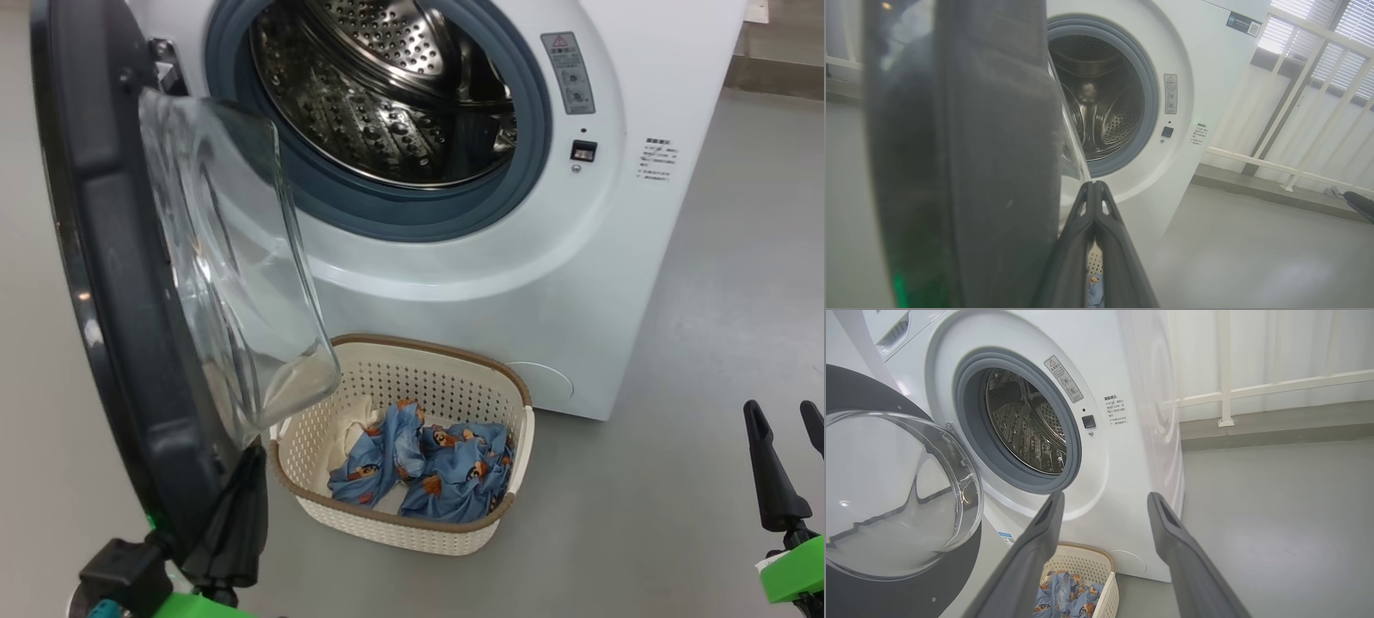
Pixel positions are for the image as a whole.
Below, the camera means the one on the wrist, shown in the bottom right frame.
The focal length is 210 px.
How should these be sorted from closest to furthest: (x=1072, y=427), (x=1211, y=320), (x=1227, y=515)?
(x=1072, y=427) < (x=1227, y=515) < (x=1211, y=320)

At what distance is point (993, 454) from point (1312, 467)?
1.103m

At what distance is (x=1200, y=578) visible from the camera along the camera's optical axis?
0.209 ft

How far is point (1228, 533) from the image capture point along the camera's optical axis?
0.639 m

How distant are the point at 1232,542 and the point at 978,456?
0.760 m

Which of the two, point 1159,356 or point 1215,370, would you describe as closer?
point 1159,356

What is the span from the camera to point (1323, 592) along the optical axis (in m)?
0.435

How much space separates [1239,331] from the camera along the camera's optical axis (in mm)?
924

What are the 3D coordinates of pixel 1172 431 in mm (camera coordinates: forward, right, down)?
(595, 208, -139)

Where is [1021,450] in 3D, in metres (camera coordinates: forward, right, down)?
(0.665, -0.240, -0.097)

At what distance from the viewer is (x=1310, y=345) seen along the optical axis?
83.9cm

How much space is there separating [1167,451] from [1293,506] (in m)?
0.481

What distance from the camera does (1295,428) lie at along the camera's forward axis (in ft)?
2.884

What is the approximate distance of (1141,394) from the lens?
0.336 meters

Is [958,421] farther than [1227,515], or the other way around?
[1227,515]

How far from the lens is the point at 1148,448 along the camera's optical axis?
36.8 cm

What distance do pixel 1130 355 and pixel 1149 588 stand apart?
0.551m
